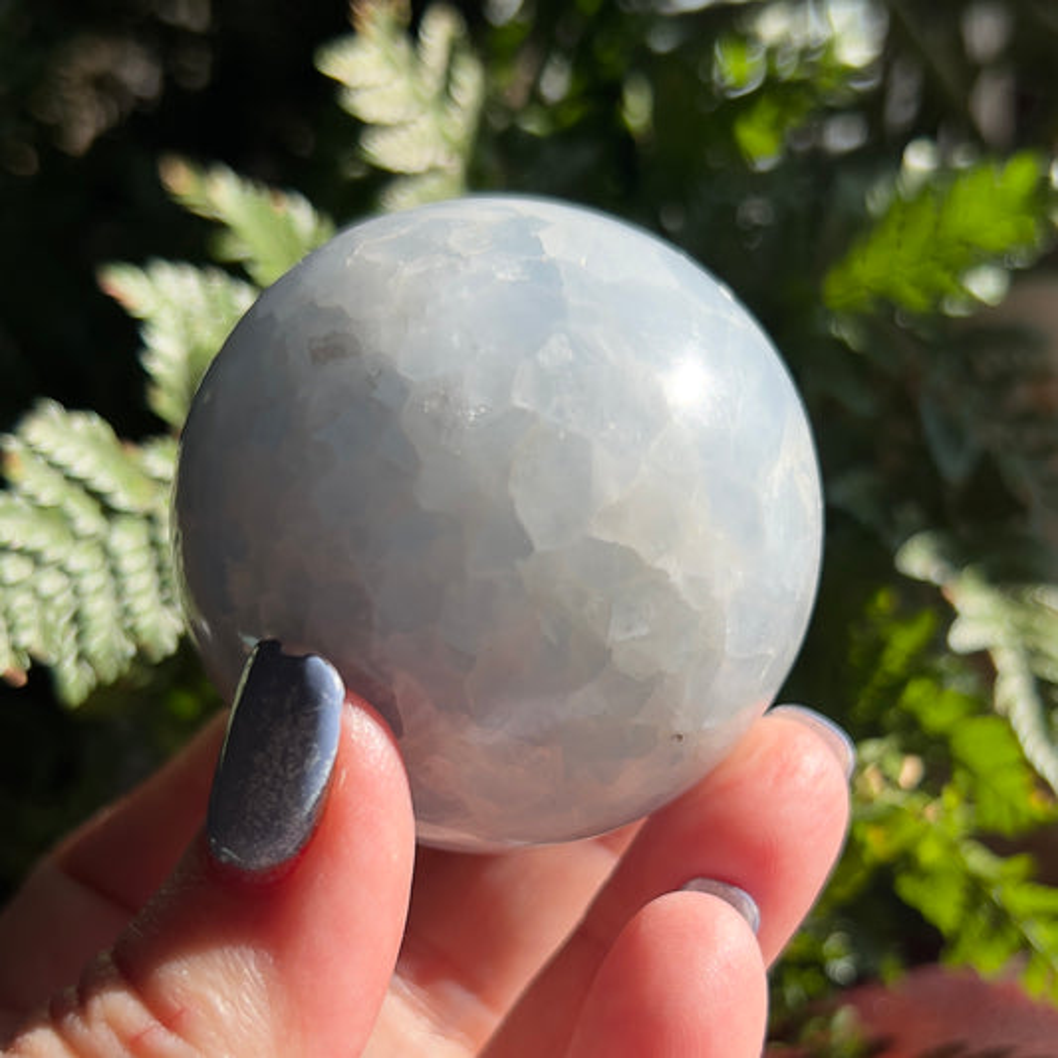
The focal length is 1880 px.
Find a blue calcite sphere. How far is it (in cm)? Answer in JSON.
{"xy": [509, 507], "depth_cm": 16.2}
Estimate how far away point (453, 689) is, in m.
0.164
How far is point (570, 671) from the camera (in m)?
0.164
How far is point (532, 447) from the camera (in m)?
0.163
